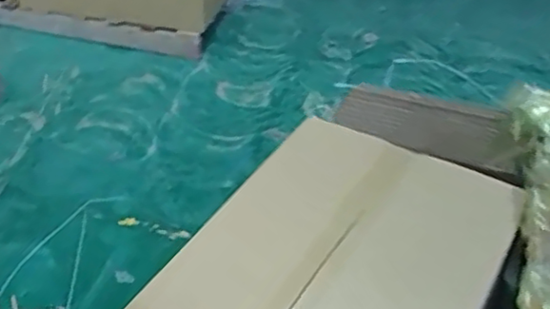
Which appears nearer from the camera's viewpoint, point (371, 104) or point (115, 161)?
point (371, 104)

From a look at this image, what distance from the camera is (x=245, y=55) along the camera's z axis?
2.371 metres

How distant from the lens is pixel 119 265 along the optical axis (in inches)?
63.91

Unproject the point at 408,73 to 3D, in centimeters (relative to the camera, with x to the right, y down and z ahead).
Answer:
(46.8, -28.9, 239.1)

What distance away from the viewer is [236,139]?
2075 millimetres

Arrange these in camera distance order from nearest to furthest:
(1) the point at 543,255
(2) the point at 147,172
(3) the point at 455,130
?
(1) the point at 543,255, (3) the point at 455,130, (2) the point at 147,172

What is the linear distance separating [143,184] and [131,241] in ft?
0.724

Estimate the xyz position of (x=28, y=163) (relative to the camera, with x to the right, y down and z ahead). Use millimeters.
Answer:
(-741, 25, 1897)

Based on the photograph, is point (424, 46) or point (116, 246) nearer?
point (116, 246)

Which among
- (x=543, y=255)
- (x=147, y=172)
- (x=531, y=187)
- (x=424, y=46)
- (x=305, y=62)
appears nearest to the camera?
(x=543, y=255)

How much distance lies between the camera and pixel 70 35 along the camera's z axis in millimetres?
2363

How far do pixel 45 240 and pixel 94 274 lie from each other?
9.73 inches

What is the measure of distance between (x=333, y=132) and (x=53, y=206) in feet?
3.864

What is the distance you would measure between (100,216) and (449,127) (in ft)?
3.364

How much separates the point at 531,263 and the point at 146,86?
1628 mm

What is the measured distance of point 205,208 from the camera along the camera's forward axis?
1.764 m

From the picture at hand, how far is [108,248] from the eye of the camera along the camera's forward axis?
1681mm

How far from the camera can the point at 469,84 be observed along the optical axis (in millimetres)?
2349

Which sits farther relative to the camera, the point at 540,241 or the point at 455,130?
the point at 455,130

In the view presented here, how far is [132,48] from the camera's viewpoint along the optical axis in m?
2.335

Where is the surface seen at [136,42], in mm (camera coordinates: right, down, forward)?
(-504, -406, 2329)

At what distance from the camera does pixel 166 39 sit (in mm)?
2297

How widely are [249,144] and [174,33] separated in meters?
0.516
